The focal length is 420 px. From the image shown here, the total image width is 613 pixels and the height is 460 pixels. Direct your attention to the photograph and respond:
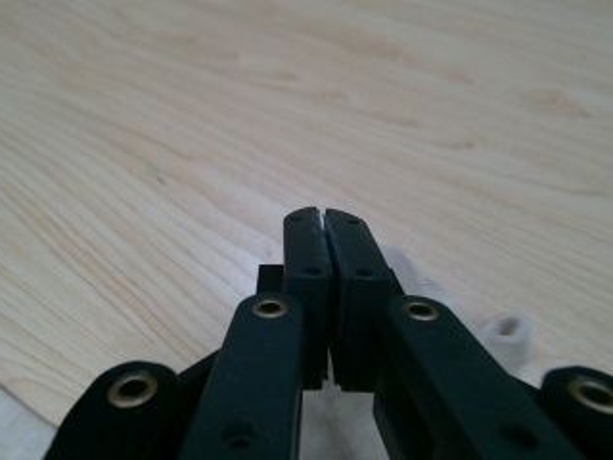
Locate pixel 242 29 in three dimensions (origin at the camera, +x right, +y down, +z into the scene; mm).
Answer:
(-49, -151, 310)

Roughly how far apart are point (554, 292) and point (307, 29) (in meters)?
0.242

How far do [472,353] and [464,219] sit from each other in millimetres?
147

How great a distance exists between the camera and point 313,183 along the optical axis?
0.698 feet

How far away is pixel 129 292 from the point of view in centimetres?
17.4

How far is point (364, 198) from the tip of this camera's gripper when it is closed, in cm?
10.0

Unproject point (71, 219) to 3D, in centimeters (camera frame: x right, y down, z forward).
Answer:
(-11.5, -0.5, 19.8)

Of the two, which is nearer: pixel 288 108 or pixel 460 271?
pixel 460 271

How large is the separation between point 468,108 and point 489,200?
0.239 feet

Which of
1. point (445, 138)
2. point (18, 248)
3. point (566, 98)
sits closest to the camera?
point (18, 248)

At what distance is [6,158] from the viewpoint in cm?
22.5

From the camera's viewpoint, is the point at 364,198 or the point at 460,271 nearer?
the point at 460,271

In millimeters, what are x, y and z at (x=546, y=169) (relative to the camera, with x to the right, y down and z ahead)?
(123, -31, 219)

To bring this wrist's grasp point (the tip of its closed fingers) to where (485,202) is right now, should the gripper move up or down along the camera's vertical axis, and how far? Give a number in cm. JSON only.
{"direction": "up", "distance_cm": 2.0}

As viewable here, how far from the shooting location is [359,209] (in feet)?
0.665

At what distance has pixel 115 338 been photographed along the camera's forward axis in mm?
161

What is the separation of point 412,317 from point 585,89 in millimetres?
265

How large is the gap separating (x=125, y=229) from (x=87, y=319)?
0.154 feet

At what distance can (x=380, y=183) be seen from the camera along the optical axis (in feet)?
0.698

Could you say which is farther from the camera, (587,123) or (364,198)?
(587,123)

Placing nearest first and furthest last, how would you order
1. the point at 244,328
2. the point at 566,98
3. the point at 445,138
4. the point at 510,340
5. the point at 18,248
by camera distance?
the point at 244,328 → the point at 510,340 → the point at 18,248 → the point at 445,138 → the point at 566,98

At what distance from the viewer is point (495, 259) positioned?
0.185 m

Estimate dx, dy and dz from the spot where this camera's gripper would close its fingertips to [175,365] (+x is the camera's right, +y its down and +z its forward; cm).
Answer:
(-5.3, 4.5, 4.2)

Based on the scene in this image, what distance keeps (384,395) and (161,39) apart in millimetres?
310

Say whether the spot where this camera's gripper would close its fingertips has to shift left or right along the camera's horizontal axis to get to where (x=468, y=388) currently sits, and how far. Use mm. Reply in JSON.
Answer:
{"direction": "right", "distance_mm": 18}

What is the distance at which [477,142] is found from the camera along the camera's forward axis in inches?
9.11

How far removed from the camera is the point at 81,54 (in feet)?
0.953
